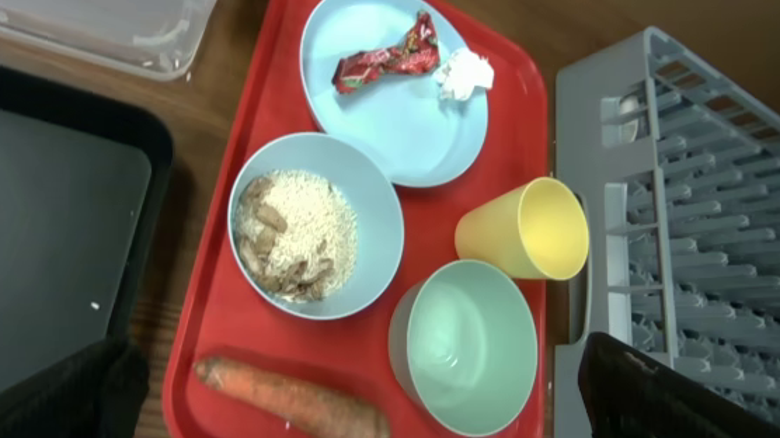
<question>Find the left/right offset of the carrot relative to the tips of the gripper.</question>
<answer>0.016 meters left</answer>
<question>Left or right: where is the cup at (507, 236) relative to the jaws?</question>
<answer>Right</answer>
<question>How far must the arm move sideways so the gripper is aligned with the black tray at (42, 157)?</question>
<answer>0.185 meters left</answer>
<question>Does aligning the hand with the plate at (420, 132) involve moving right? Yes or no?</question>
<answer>Yes</answer>
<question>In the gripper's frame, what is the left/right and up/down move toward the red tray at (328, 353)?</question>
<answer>0.023 meters left / 0.166 meters down</answer>
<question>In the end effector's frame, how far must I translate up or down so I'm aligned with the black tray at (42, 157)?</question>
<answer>0.024 meters down</answer>
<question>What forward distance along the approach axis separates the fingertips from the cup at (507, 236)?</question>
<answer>0.209 meters</answer>
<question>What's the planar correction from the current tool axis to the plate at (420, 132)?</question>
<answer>0.050 meters right / 0.055 meters down</answer>
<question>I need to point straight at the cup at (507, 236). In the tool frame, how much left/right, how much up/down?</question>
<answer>0.104 meters right / 0.098 meters down</answer>
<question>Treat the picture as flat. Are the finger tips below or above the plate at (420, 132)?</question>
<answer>Below</answer>
